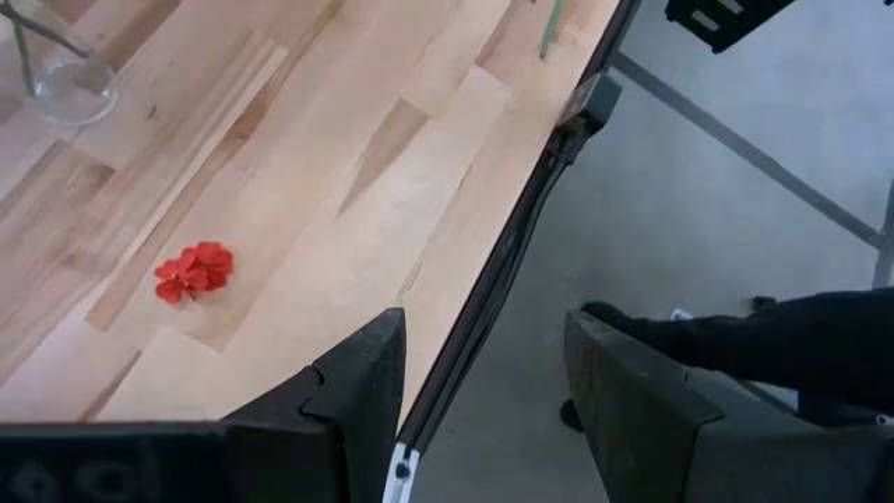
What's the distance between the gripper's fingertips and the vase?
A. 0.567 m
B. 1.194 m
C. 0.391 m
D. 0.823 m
C
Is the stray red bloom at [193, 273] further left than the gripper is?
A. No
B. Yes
B
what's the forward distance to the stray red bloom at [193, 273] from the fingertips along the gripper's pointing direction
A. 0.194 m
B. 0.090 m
A
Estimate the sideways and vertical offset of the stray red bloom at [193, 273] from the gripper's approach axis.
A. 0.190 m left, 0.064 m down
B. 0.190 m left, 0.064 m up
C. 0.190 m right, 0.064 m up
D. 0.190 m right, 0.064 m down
A
